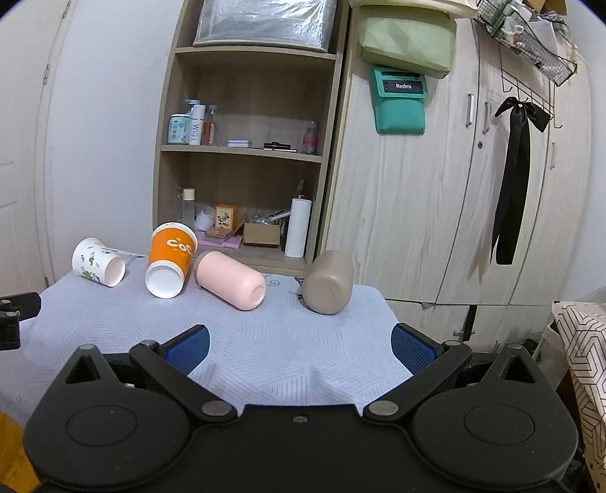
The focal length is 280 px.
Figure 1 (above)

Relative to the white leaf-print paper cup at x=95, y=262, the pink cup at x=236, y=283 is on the right in the image.
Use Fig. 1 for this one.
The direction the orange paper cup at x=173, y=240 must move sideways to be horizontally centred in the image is right.
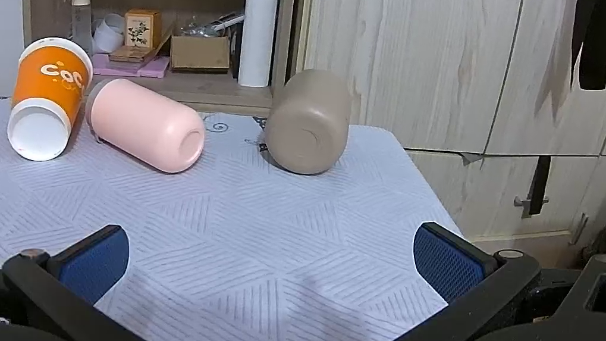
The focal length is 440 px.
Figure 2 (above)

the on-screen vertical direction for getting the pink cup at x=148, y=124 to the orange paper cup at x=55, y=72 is up
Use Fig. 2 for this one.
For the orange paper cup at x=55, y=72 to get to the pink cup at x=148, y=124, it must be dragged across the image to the right.
